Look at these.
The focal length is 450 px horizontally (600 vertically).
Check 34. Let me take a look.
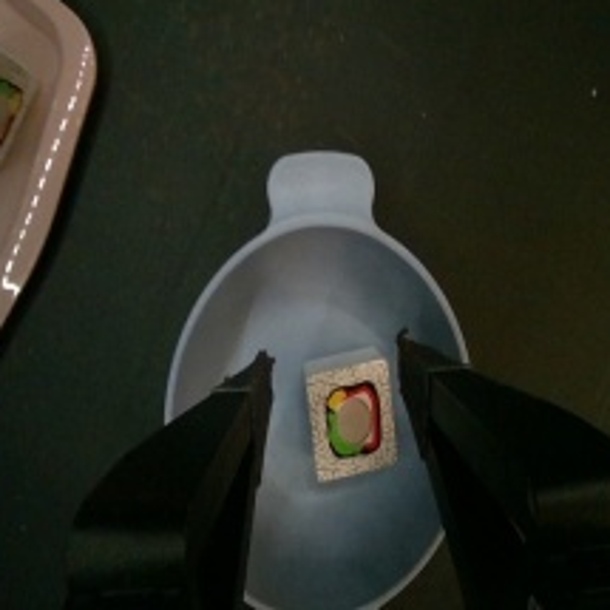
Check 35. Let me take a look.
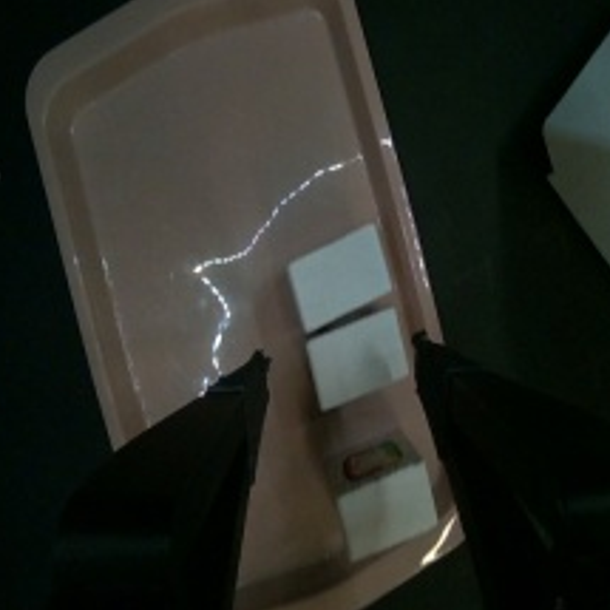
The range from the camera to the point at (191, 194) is 7.7 in.
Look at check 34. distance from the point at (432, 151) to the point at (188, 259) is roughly 4.5 in
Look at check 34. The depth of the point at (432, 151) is 7.8 in.
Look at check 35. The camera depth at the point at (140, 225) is 7.7 in.
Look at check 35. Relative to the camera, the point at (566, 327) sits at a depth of 7.7 in.
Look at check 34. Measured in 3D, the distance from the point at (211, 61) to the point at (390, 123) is 3.2 in.
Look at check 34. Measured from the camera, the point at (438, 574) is 8.1 in away.
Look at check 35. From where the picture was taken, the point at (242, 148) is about 7.7 in away.
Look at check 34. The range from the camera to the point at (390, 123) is 7.8 in.
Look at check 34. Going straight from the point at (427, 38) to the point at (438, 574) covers 7.3 in.
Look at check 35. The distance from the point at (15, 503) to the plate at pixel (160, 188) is 4.9 in.
